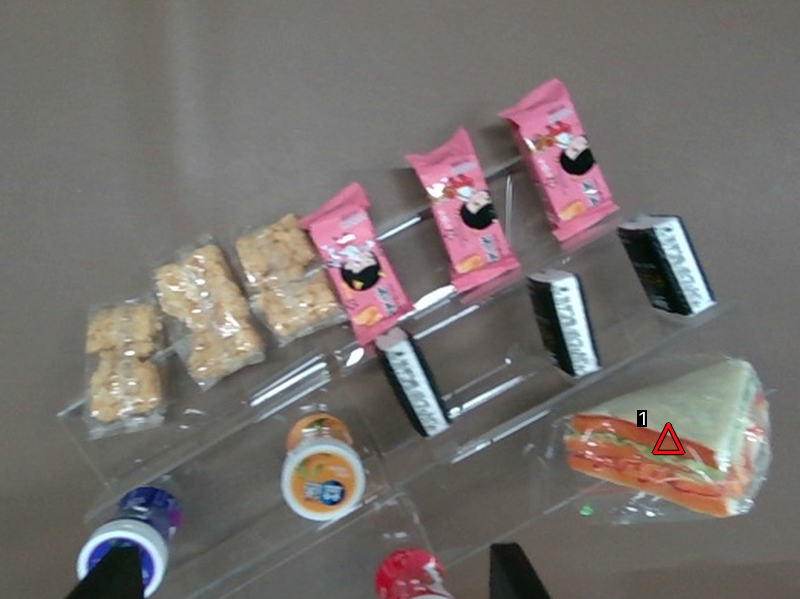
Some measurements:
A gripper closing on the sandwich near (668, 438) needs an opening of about 11.2 cm.
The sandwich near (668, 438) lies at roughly 35.6 cm from the camera.
